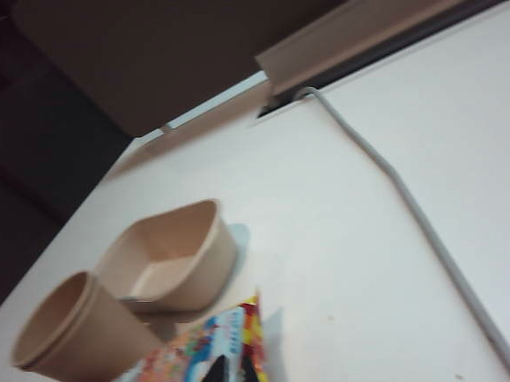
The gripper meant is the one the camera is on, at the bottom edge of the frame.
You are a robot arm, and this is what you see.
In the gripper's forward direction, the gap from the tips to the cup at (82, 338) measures 12.1cm.
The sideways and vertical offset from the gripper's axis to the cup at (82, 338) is 11.8cm to the left and 13.3cm down.
